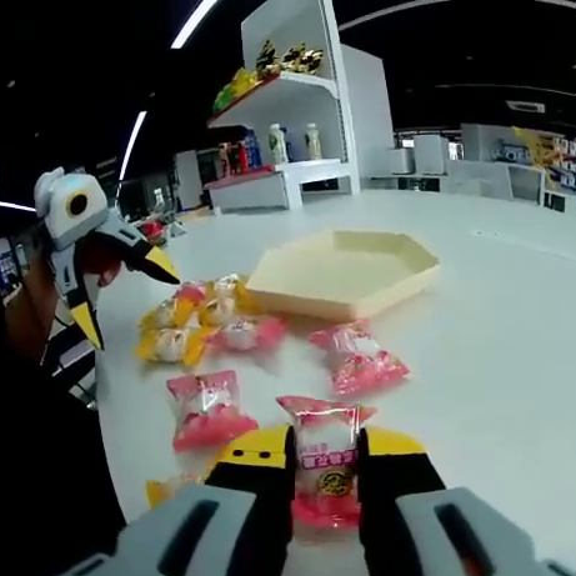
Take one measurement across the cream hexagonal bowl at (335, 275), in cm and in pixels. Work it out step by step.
Actual size ≈ 19.1 cm
Opposite edges: (250, 276), (436, 276)
Size in the image = 436 − 250 = 186 px
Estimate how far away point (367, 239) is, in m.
0.361
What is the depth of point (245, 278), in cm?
32.4
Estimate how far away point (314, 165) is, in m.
0.884
